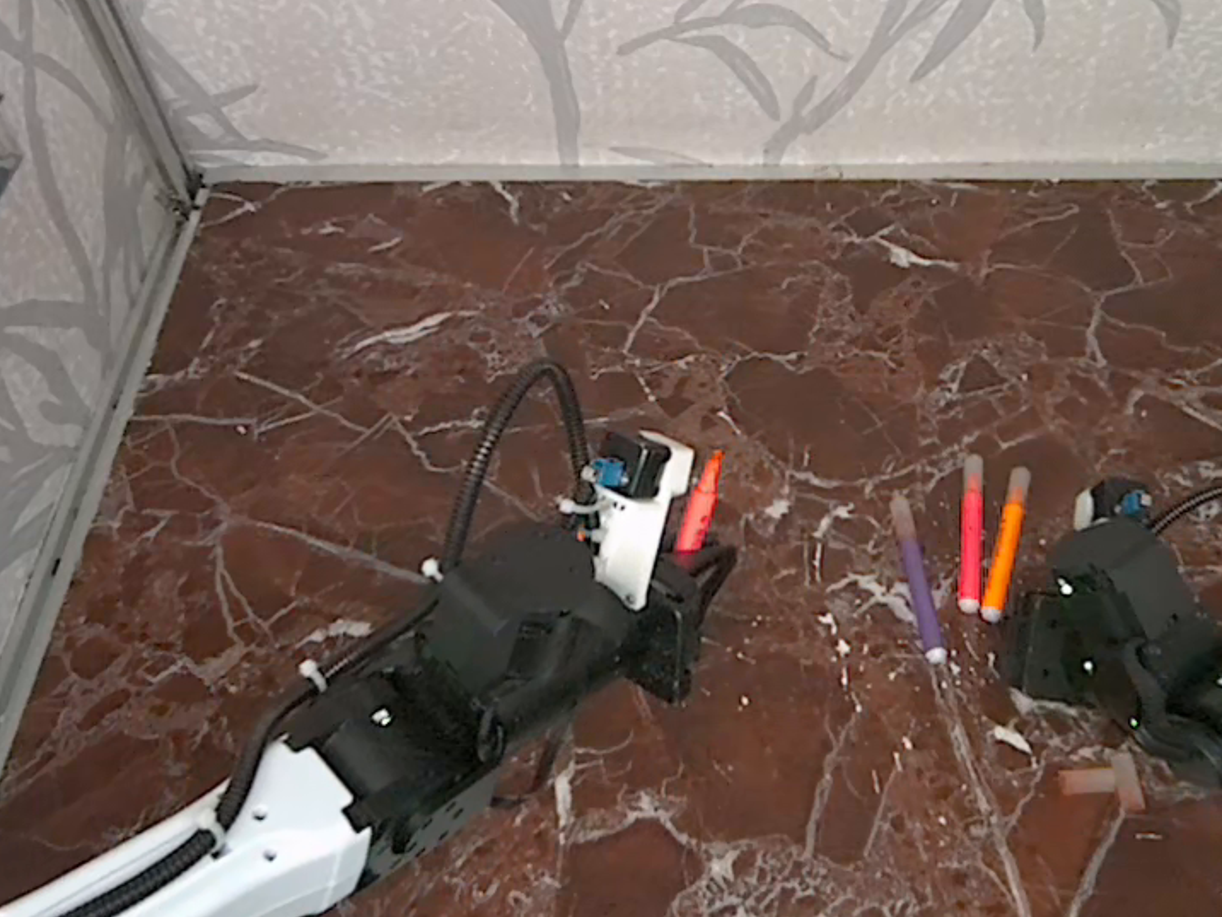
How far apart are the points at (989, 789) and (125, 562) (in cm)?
66.9
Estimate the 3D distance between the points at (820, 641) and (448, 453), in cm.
34.2
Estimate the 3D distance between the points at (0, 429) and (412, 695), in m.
0.561
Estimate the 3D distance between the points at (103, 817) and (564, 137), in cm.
69.8
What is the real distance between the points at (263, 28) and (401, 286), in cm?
26.6
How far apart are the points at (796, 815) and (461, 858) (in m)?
0.225
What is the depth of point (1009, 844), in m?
0.841
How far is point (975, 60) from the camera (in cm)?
119.0
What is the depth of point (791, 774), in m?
0.873
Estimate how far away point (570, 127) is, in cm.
123.9
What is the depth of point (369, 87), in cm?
119.9
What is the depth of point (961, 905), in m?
0.816
